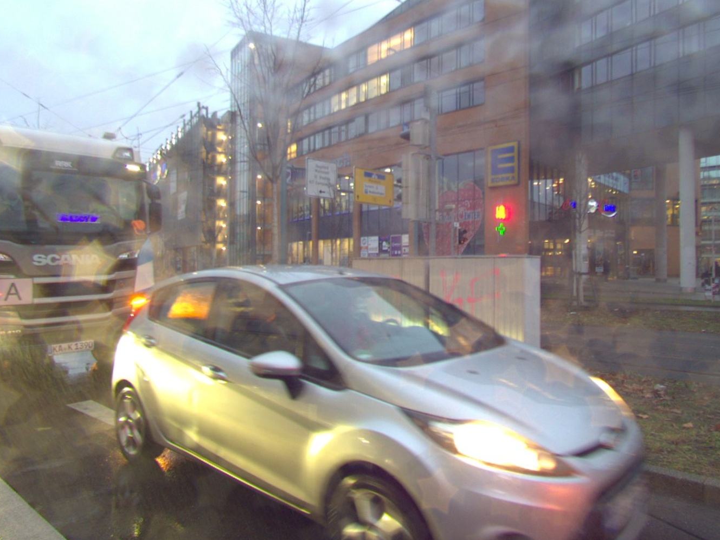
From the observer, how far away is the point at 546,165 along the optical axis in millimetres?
44421

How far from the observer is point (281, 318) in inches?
197

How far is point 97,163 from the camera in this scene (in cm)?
710

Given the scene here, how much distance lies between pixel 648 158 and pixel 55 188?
143 feet

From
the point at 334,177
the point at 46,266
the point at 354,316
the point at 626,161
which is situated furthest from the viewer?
the point at 626,161

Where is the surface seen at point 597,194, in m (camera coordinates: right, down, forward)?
(8.23, -2.54, 18.47)

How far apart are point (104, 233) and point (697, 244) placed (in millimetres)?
34024

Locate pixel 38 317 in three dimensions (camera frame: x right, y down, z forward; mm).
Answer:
(-3723, 537, 6352)

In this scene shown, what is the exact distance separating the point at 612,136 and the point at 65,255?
36.5 metres

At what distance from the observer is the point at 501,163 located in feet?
129

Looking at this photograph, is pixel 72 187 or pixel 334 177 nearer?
pixel 72 187

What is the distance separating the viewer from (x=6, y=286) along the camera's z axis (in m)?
6.08

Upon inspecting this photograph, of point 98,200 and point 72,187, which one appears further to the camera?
point 98,200

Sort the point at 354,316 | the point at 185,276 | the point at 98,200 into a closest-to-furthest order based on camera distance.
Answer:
the point at 185,276 → the point at 354,316 → the point at 98,200

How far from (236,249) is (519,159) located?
41067 millimetres

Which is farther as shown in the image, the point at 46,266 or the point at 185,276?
the point at 46,266

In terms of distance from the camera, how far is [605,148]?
38.2m

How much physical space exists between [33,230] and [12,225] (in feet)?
5.24

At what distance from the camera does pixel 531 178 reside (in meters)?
42.6

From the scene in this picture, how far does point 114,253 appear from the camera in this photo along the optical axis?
693 centimetres

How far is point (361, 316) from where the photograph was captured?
167 inches

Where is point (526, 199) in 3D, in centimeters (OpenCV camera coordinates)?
(1197, -495, 3846)

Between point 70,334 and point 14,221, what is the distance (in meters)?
2.20
